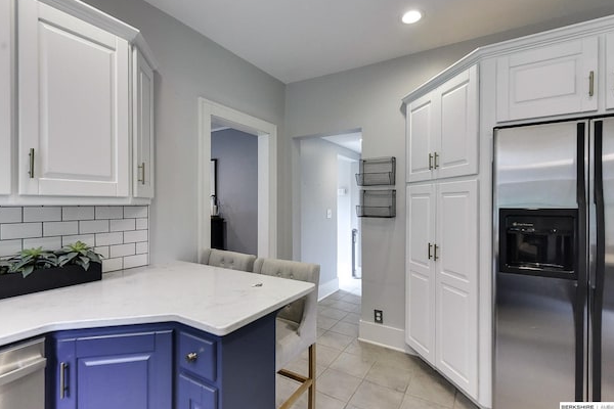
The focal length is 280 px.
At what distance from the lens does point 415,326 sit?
234 centimetres

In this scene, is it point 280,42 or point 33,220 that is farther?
point 280,42

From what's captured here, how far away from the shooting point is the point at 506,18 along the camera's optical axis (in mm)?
2050

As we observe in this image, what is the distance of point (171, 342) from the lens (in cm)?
110

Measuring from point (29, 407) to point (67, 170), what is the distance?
0.92 meters

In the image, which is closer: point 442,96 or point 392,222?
point 442,96

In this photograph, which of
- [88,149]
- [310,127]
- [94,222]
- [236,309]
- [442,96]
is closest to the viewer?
[236,309]

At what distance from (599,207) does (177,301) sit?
6.71 ft

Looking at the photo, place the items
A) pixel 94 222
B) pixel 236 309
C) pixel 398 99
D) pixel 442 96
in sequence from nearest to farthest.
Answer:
pixel 236 309 → pixel 94 222 → pixel 442 96 → pixel 398 99

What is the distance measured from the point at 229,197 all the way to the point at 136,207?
2.17m

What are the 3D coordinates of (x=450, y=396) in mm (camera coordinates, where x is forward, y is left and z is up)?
(1988, -1011, -1347)

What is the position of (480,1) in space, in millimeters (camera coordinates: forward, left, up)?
(1865, -1153, 1351)

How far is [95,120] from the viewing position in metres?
1.38

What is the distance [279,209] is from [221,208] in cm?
132

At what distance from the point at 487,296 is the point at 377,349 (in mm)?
1274

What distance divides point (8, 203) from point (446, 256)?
241cm

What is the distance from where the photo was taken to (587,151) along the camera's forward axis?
143 centimetres

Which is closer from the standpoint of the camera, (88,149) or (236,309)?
(236,309)

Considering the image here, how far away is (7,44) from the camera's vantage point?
3.67 ft

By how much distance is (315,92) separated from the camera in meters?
3.05

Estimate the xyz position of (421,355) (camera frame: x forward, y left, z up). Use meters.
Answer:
(2.27, -0.92, -1.21)

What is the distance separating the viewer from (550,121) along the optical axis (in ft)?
5.09

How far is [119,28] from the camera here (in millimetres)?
1433
